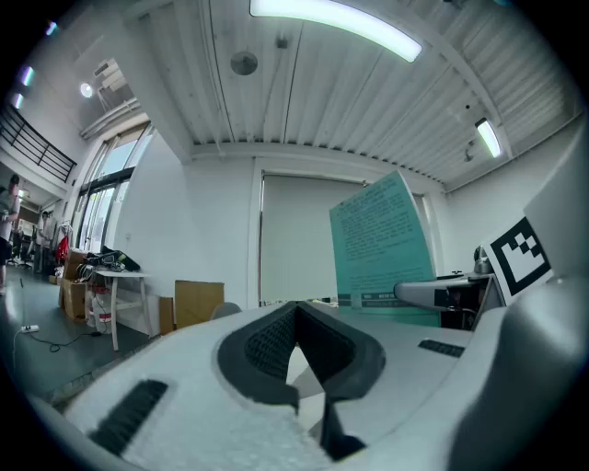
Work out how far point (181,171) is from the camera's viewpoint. Approximately 164.6 cm.
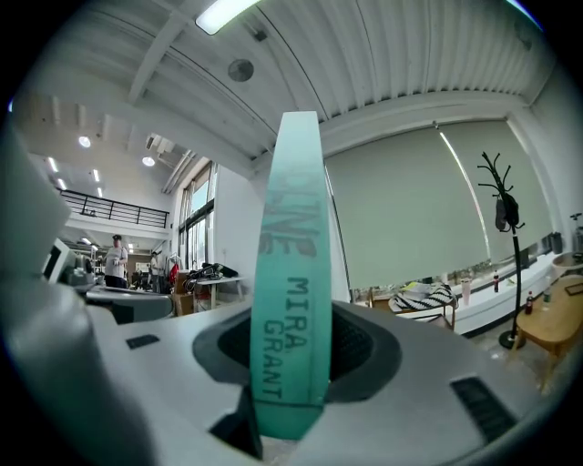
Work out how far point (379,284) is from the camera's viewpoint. Approximately 133.9 cm.
